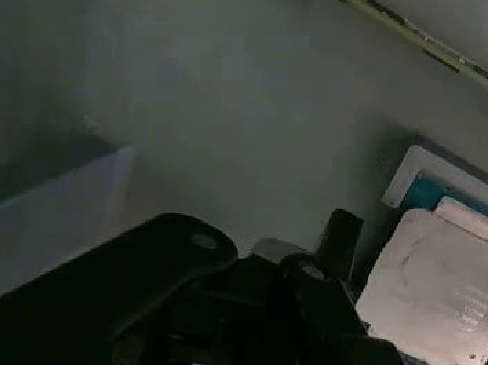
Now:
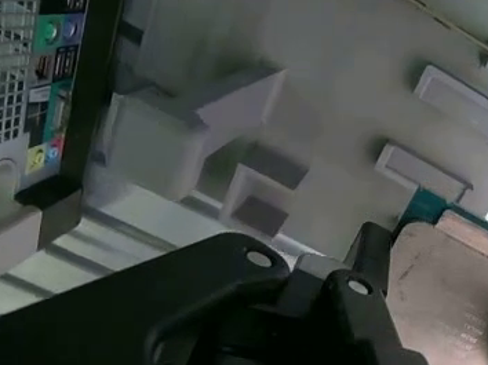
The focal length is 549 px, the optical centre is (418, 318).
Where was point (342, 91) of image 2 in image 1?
[251, 190]
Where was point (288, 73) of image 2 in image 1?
[145, 157]
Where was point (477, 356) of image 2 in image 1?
moved
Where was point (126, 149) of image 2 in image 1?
out of view
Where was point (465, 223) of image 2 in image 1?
moved
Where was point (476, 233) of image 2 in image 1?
moved
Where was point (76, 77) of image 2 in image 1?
out of view
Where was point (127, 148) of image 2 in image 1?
out of view
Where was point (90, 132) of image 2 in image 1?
out of view
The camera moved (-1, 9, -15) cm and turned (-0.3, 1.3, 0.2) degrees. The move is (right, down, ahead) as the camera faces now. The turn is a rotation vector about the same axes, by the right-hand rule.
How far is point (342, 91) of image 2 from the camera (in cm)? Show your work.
Match in image 1: (251, 190)
Lens distortion: small
Without the rotation = (251, 190) rotated by (0.3, -1.3, -0.2) degrees = (237, 187)
Shift in x = 237 − 342 = -105 px
Pixels from centre = 237 − 418 = -181 px
Depth = (focal length × move right − pixels from centre × move ahead) ÷ shift = (549 × (-1) − (-181) × (-15)) ÷ (-105) = (-549 − 2715) ÷ (-105) = -3264 ÷ (-105) = 31.1 cm
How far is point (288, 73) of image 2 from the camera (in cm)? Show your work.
Match in image 1: (145, 157)
Lens distortion: small
Without the rotation = (145, 157) rotated by (0.3, -1.3, -0.2) degrees = (128, 153)
Shift in x = 128 − 288 = -160 px
Pixels from centre = 128 − 418 = -290 px
Depth = (focal length × move right − pixels from centre × move ahead) ÷ shift = (549 × (-1) − (-290) × (-15)) ÷ (-160) = (-549 − 4350) ÷ (-160) = -4899 ÷ (-160) = 30.6 cm
